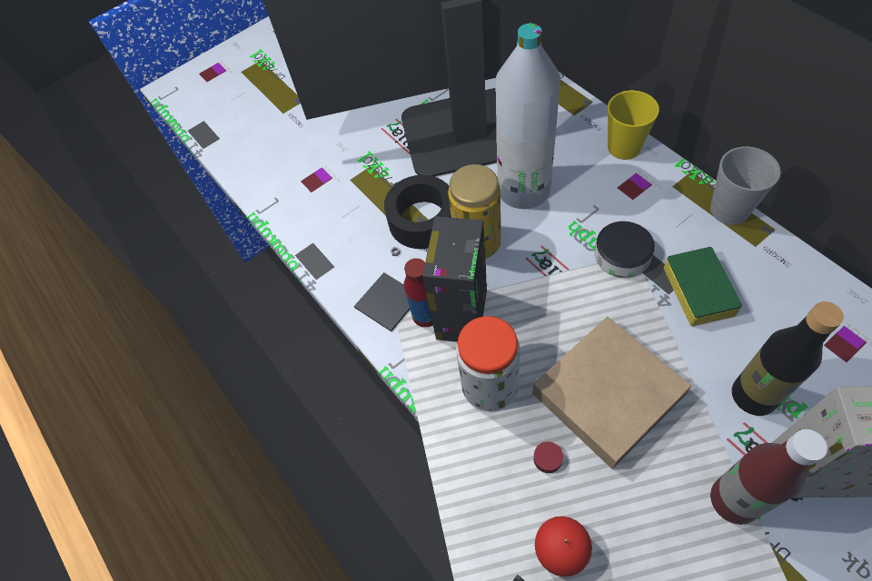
For this image, determine the depth of the can near <624, 249>.
A) 18.2 inches
B) 38.1 inches
C) 8.7 inches
D) 4.2 inches
Answer:
B)
What depth does the camera see pixel <502, 185> at?
A) 22.7 inches
B) 41.1 inches
Answer:
B)
Does the camera see pixel <421, 162> at a greater distance than pixel <413, 278>?
A) Yes
B) No
Answer:
A)
How far off is pixel <448, 164> from whoever took this picture?
A) 10.4 inches
B) 5.1 inches
C) 21.4 inches
D) 43.9 inches
Answer:
D)
distance from camera to the cup near <629, 113>?
A) 42.7 inches
B) 65.6 inches
C) 100.6 inches
D) 154.3 inches
Answer:
A)
how much behind pixel <603, 564> is pixel <493, 253>
A) 9.1 inches
B) 5.0 inches
Answer:
A)
The cup near <629, 113> from pixel <493, 253>, distance?
A) 7.6 inches
B) 13.4 inches
Answer:
B)
